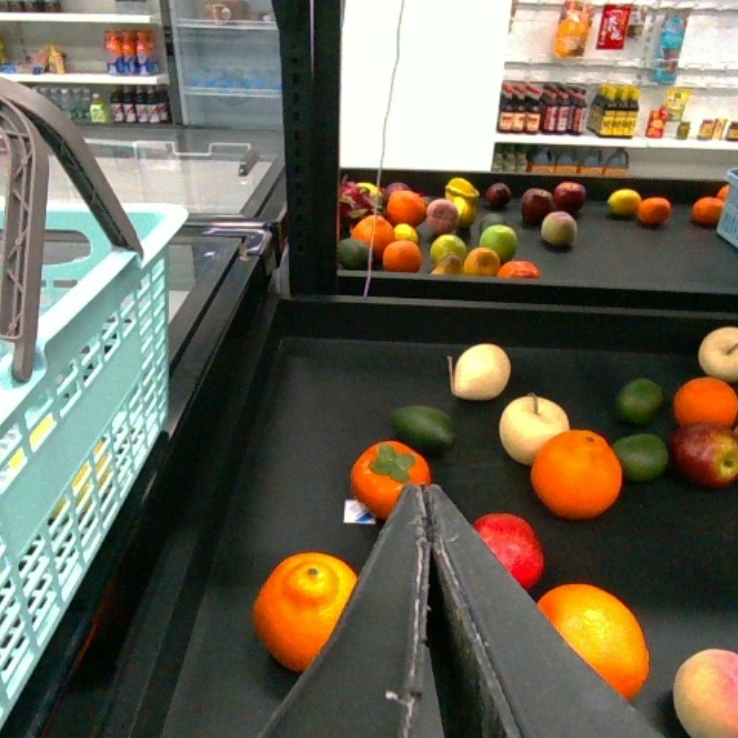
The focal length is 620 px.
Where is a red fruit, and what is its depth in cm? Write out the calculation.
Location: (509, 546)
Edge pixels: (492, 514), (540, 576)
Size in the image = sqrt((540 - 492)**2 + (576 - 514)**2) = 78 px
True size ~ 7.1 cm
Depth = focal length * true size / size in the image = 620 * 7.1 / 78 = 56.4 cm
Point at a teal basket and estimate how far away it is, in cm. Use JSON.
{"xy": [11, 402], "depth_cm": 26.0}
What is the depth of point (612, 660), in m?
0.482
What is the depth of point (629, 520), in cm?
68.9
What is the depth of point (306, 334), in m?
1.021
